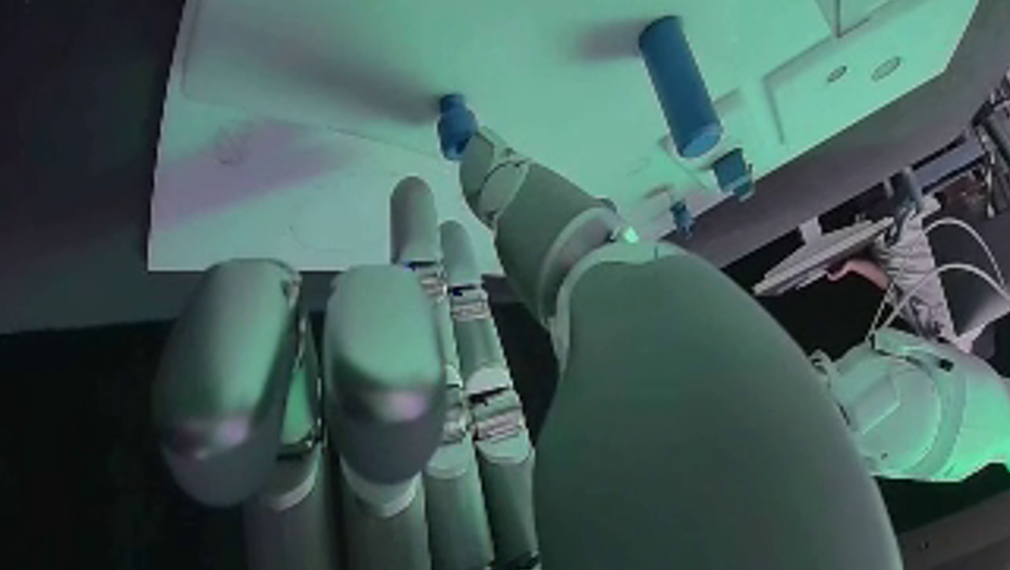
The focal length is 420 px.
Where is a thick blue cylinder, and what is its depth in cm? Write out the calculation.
Position in the image: (687, 102)
Endpoints: (658, 24), (703, 151)
Size in the image = √((703 - 658)² + (151 - 24)²) = 135 px
True size ≈ 4.0 cm
Depth = focal length × true size / size in the image = 420 × 4.0 / 135 = 12.4 cm
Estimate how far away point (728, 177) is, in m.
0.26
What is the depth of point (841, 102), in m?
0.25
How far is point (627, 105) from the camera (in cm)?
18.9
